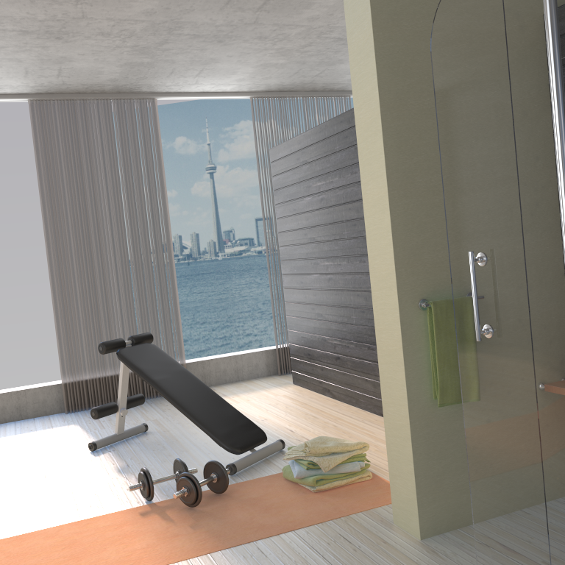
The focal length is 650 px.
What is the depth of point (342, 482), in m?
3.454
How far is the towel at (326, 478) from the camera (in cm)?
347.5
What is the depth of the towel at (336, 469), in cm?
349.7
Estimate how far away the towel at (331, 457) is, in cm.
351.3
